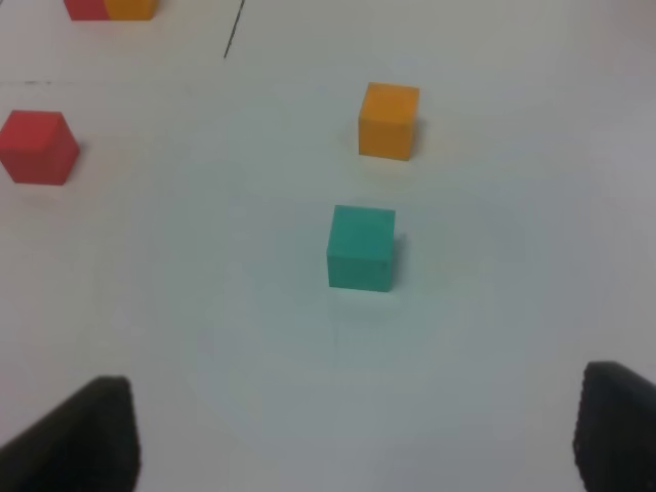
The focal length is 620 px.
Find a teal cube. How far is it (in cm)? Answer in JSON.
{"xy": [361, 249], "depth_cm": 38.7}
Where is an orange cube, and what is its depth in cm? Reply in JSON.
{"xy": [388, 122], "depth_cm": 45.5}
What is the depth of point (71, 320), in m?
0.41
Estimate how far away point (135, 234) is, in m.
0.45
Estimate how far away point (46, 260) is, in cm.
43.8
